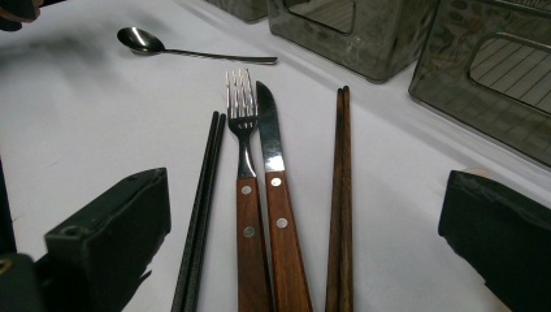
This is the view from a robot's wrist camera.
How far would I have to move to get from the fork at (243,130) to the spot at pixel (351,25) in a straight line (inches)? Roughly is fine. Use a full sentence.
The direct distance between the fork at (243,130) and the spot at pixel (351,25) works out to 5 in.
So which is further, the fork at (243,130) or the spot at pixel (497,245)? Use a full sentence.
Given the fork at (243,130) and the spot at pixel (497,245), the farther one from the lens is the fork at (243,130).
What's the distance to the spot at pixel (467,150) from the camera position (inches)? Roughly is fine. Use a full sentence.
From the viewpoint of this photo, the spot at pixel (467,150) is 7 in away.
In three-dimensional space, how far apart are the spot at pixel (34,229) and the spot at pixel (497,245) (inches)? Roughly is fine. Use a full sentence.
Measured in 3D, the distance from the spot at pixel (34,229) to the spot at pixel (497,245) is 9 in.
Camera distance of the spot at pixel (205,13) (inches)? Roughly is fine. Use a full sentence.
The depth of the spot at pixel (205,13) is 14 in.
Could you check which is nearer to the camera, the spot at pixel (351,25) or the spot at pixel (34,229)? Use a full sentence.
The spot at pixel (351,25) and the spot at pixel (34,229) differ in depth, and the closer of them is the spot at pixel (34,229).
